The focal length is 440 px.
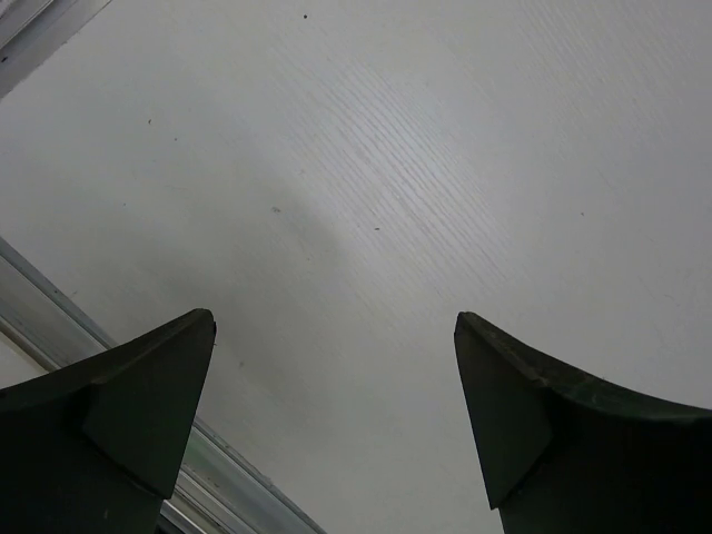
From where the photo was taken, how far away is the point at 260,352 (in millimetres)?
292

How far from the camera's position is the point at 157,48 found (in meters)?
0.26

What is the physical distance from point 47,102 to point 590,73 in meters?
0.35

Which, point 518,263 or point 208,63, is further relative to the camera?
point 518,263

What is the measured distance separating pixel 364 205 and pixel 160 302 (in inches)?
5.73

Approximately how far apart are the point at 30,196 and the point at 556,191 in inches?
13.47

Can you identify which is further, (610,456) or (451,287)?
(451,287)

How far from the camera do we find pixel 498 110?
29.3cm

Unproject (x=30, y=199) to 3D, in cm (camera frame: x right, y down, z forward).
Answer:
(-19.2, -4.3, 26.1)

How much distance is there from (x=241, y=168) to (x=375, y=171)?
0.09m

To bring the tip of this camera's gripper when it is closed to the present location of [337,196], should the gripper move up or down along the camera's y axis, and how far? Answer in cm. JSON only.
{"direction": "up", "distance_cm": 6.6}

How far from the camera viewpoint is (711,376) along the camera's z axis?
34.3 cm

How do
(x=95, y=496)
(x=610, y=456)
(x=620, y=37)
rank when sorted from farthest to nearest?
(x=620, y=37), (x=95, y=496), (x=610, y=456)

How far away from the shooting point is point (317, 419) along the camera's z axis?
11.93 inches

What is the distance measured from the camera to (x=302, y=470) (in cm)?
30.6

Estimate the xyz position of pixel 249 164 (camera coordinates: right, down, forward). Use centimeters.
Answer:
(-6.2, -6.8, 27.6)

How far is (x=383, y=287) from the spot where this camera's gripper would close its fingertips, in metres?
0.15

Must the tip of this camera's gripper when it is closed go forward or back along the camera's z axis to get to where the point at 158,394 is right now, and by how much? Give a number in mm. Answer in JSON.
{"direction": "back", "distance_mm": 39}

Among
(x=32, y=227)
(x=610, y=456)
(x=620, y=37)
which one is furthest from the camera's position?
(x=620, y=37)

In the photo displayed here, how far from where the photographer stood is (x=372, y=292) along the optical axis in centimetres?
29.7

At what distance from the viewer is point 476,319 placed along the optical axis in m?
0.13

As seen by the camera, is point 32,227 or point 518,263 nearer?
point 32,227

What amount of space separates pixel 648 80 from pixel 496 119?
0.381ft

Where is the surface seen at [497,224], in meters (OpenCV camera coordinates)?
(0.104, -0.033, 0.303)

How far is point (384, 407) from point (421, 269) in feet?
0.33

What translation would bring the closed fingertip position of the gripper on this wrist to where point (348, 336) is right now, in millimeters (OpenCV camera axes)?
(6, 28, 149)

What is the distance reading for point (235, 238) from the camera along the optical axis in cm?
28.0
